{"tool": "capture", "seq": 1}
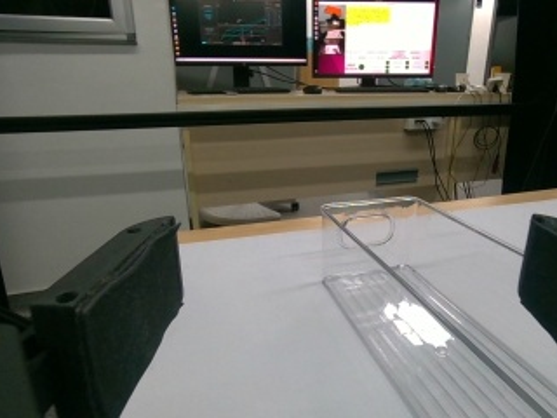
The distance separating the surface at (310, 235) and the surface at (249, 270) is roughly 107 mm.
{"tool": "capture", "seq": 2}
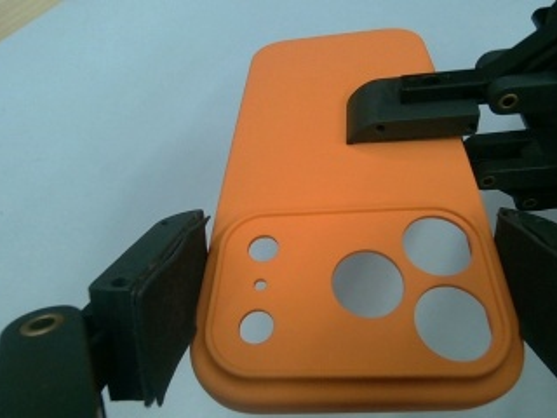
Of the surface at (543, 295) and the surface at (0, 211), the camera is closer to the surface at (543, 295).
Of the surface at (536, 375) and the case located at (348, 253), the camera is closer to the case located at (348, 253).
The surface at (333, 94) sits 140 mm from the camera.
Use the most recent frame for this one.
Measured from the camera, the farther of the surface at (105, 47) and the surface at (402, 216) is the surface at (105, 47).
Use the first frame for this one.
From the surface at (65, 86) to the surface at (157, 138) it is 317 mm.
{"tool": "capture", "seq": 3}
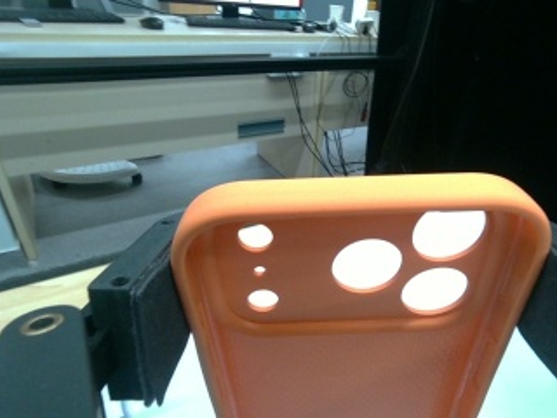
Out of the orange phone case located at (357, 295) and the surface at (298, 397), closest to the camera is the orange phone case located at (357, 295).
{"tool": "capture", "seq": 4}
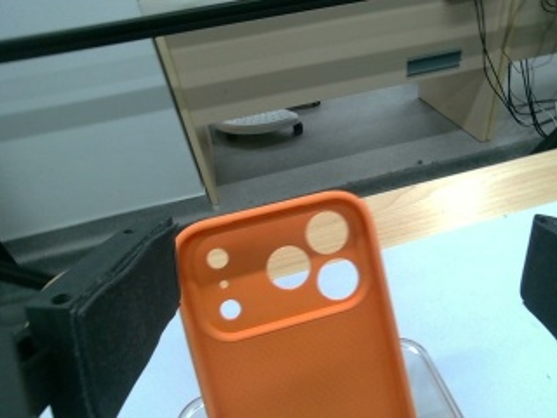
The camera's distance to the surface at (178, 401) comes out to 226 mm.
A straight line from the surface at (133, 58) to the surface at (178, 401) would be 1120 mm long.
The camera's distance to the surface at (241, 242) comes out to 144 mm.
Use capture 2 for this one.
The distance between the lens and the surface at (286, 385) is 79 mm.
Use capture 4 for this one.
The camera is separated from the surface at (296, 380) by 147 mm.
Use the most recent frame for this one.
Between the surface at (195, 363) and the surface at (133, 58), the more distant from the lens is the surface at (133, 58).
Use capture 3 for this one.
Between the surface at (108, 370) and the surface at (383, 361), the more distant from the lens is the surface at (383, 361).
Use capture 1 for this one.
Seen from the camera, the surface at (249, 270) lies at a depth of 380 mm.
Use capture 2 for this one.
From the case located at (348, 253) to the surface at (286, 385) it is 33 mm.
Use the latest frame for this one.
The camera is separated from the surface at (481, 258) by 271 mm.
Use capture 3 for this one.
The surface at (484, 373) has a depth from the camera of 90 mm.
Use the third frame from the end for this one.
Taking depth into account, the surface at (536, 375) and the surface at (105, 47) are 403 mm apart.
